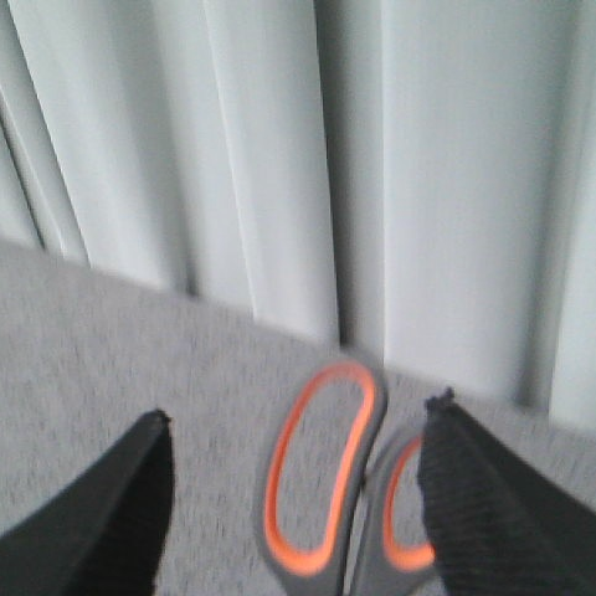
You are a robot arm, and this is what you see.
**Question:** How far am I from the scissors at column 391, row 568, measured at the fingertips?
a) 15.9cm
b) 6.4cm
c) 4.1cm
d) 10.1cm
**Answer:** d) 10.1cm

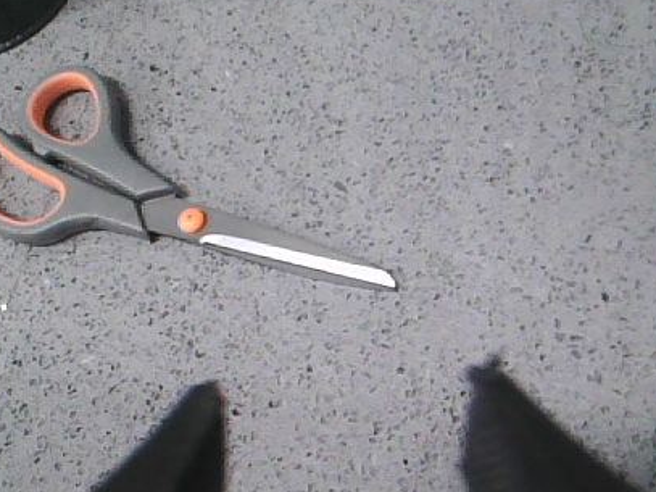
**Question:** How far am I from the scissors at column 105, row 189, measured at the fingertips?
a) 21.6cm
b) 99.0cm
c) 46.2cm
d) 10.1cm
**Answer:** a) 21.6cm

